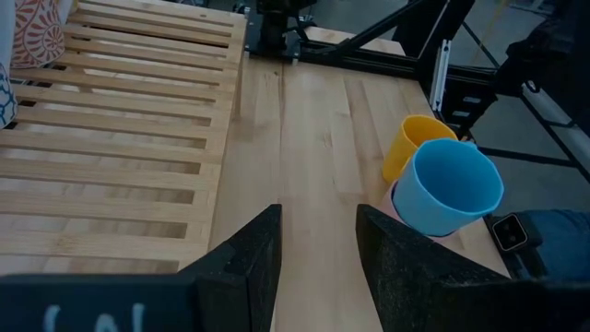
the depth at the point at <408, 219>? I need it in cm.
32.2 cm.
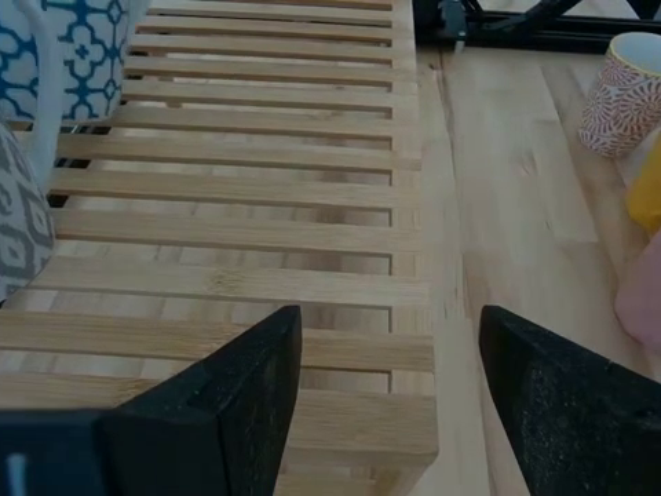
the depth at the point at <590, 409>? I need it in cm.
6.3 cm.
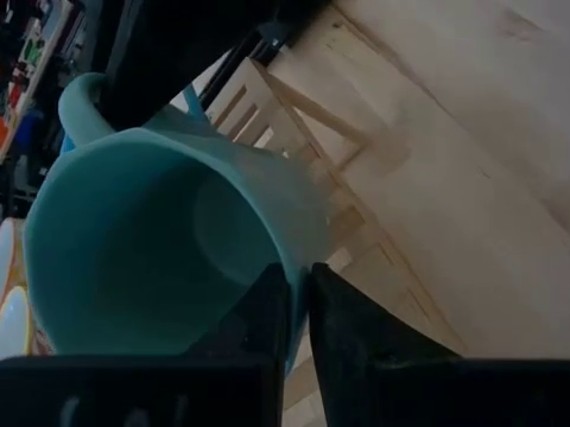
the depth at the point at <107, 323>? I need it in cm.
12.6 cm.
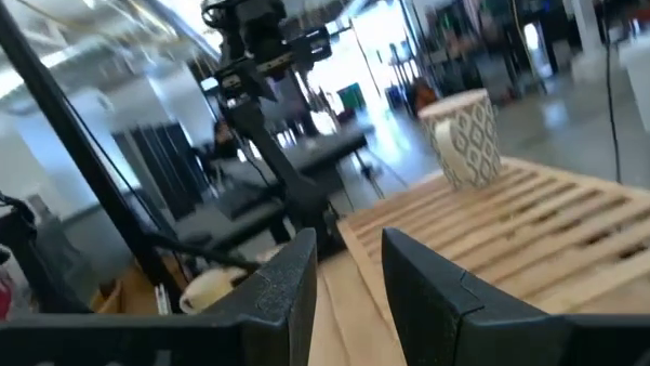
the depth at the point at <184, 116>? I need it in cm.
517.9 cm.
